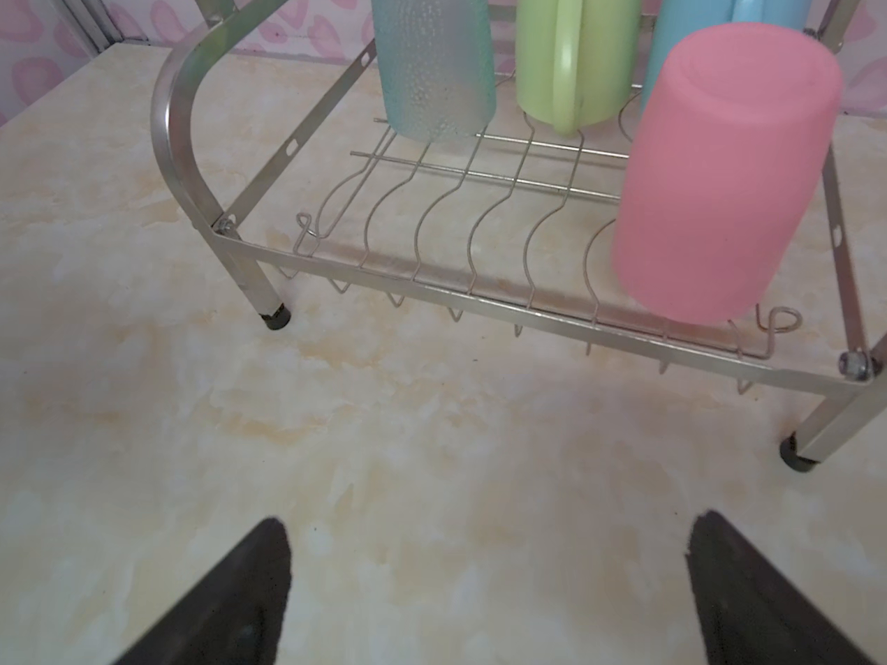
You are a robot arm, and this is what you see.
If this photo were flipped top-to-bottom, on which side of centre would the opaque pink tumbler be: right or left?
right
Would someone who claims the opaque pink tumbler lies left of the image centre be mistaken?
yes
